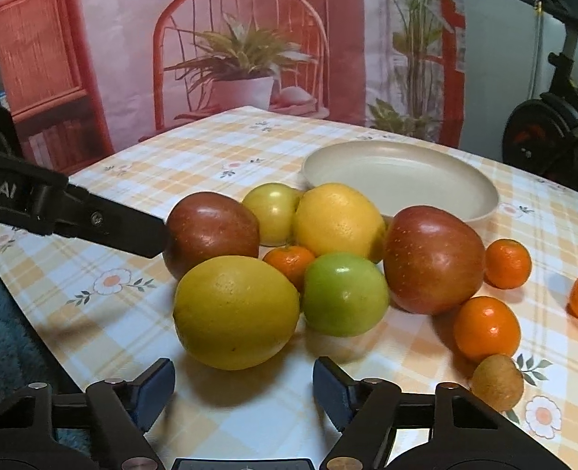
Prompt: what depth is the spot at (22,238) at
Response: About 300 mm

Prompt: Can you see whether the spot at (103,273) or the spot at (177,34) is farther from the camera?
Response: The spot at (177,34)

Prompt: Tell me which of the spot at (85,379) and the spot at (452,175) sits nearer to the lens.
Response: The spot at (85,379)

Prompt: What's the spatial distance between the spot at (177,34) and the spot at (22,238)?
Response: About 552 mm

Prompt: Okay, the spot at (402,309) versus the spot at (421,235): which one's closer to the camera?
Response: The spot at (421,235)

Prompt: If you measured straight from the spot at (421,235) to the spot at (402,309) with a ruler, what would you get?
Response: About 55 mm

